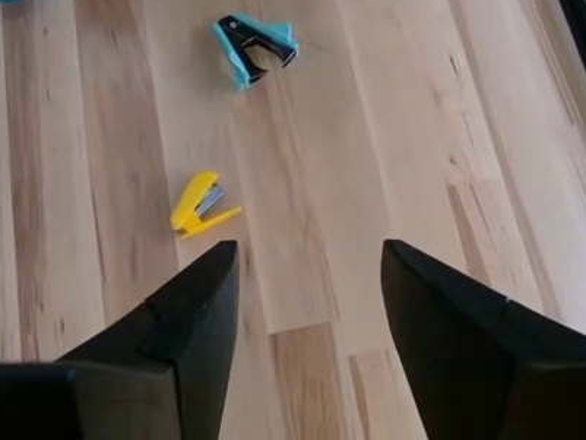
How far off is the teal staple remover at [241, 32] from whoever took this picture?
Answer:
Looks like 12.1 inches.
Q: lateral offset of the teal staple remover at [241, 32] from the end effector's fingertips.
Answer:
Probably 1.2 inches left.
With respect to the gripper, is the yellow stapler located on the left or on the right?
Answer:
Going by the photo, left.
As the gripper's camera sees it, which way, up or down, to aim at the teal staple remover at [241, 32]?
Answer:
Up in the wrist-cam view.
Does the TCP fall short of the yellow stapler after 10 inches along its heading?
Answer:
No.
